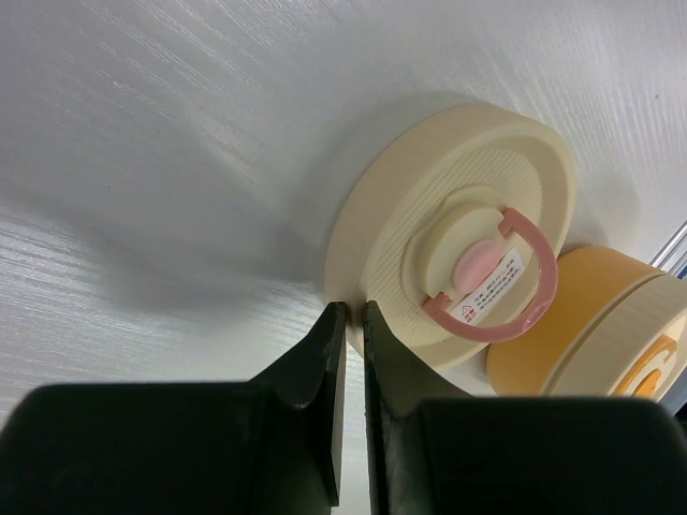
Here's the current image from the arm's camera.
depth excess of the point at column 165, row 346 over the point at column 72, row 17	5.0 centimeters
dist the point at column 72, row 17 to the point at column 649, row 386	29.1 centimeters
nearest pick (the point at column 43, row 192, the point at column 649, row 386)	The point at column 43, row 192
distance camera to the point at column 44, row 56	8.4 centimeters
